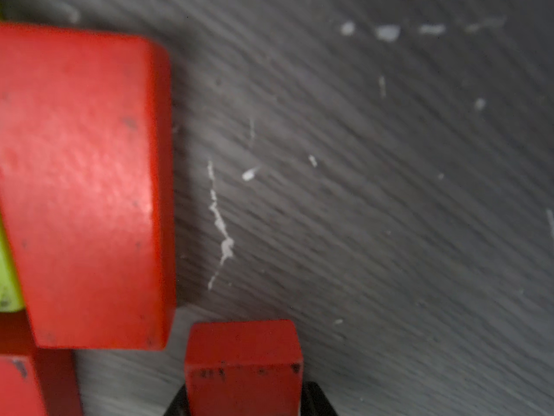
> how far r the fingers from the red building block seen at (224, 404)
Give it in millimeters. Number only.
22
